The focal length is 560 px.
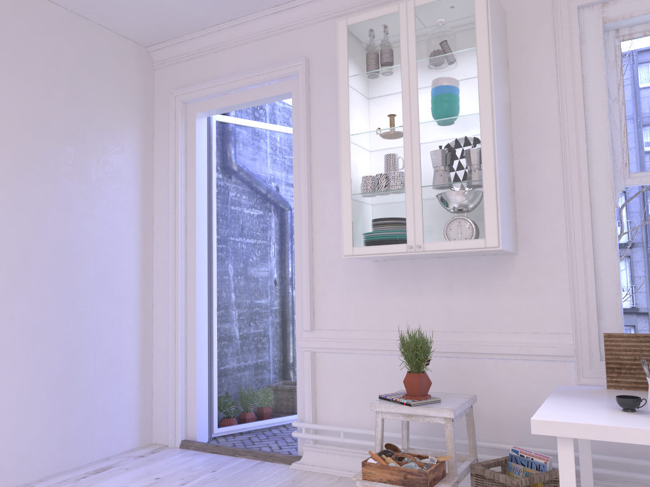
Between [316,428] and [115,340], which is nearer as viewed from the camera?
[316,428]

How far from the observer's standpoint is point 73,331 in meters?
3.56

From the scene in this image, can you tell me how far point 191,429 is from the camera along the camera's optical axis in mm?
3957

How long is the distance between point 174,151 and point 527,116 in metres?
2.45

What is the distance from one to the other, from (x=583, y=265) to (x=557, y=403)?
0.90 metres

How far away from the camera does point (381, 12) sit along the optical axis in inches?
116

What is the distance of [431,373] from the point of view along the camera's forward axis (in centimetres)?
309

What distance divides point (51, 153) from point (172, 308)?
1295mm

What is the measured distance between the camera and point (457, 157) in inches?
106

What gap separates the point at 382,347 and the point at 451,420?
0.81 meters

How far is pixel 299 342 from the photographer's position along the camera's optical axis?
349cm

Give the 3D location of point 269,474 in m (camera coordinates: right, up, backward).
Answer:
(-0.33, -1.36, -3.31)

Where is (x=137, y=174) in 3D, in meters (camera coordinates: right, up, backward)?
(-1.37, 0.50, -4.10)

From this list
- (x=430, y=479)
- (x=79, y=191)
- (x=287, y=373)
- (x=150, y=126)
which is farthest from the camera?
(x=287, y=373)

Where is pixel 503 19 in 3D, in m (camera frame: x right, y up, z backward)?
(0.95, 1.19, -2.98)

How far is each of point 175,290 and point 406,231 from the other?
196 centimetres

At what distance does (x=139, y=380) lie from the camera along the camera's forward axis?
13.1 feet

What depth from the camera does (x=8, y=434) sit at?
3156 millimetres

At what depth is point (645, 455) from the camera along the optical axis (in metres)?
2.58

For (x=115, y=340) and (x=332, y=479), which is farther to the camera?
(x=115, y=340)

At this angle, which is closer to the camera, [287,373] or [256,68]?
[256,68]

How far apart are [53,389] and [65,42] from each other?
219 centimetres

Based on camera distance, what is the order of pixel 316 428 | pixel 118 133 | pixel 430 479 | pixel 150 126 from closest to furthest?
pixel 430 479, pixel 316 428, pixel 118 133, pixel 150 126
